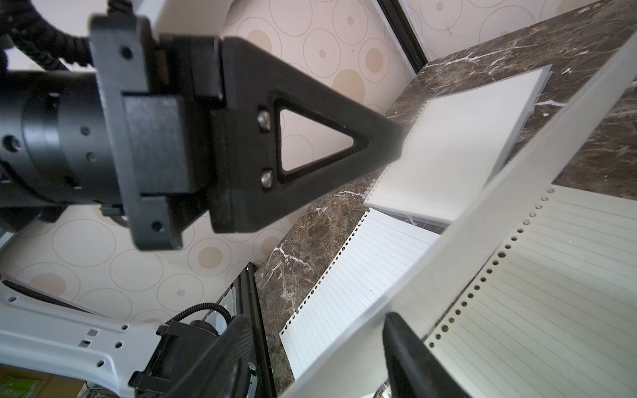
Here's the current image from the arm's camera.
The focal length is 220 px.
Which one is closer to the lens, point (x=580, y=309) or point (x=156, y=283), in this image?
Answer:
Point (x=580, y=309).
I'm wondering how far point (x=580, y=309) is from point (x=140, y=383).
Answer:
15.9 in.
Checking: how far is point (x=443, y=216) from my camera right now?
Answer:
11.1 in.
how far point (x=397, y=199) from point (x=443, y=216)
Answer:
3.3 in.
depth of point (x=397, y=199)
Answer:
14.1 in.
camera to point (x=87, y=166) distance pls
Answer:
3.3 in.
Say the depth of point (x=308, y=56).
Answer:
22.1 in.
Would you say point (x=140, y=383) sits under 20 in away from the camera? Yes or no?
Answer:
Yes.
